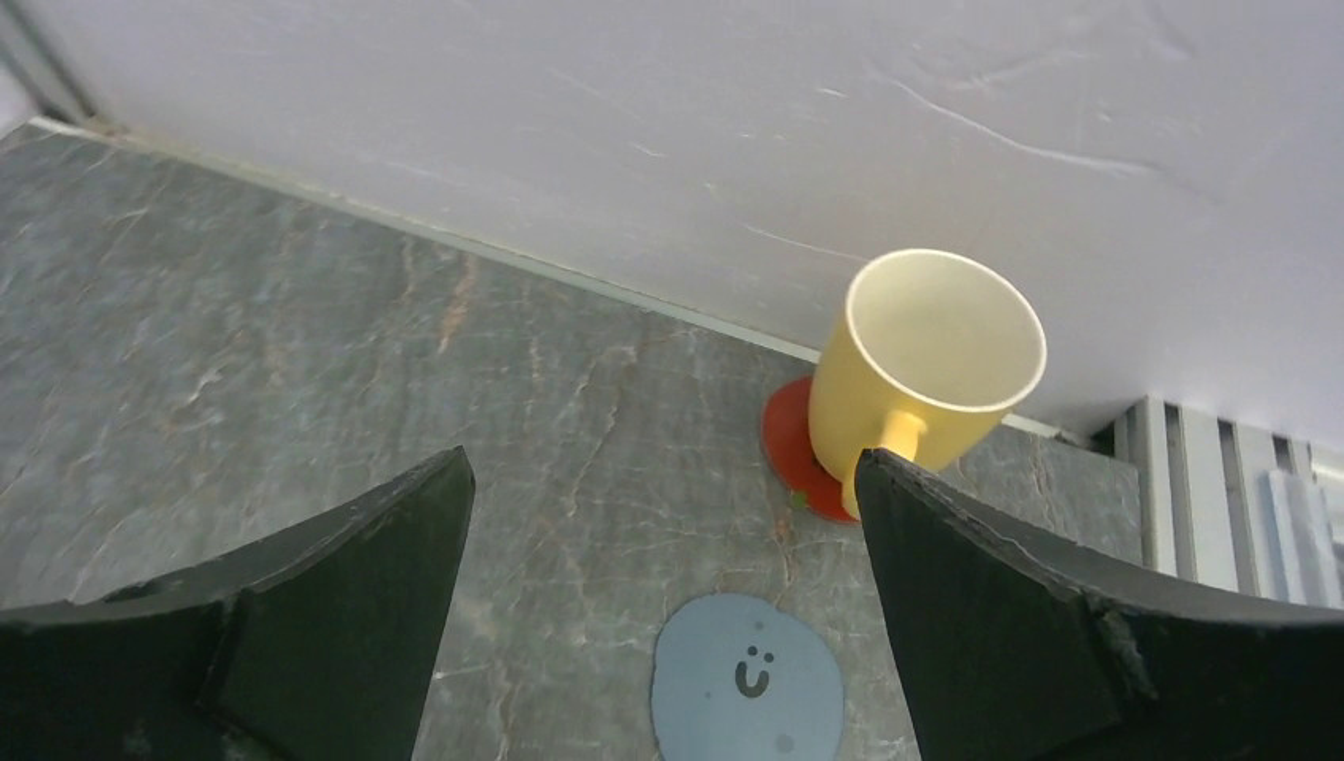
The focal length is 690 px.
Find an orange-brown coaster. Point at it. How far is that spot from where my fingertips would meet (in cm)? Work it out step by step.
Where the fingertips would meet: at (661, 460), depth ~ 15.0 cm
Orange-brown coaster: at (799, 471), depth ~ 34.4 cm
Forward = object depth - fingertip depth = 34.4 - 15.0 = 19.4 cm
Right of the fingertips ~ 6.7 cm
Down from the fingertips ~ 2.8 cm
Straight-line distance = sqrt(forward**2 + right**2 + down**2) = sqrt(19.4**2 + 6.7**2 + 2.8**2) = 20.7 cm
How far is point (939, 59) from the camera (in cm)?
27.2
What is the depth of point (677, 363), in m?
0.374
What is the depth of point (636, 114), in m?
0.347
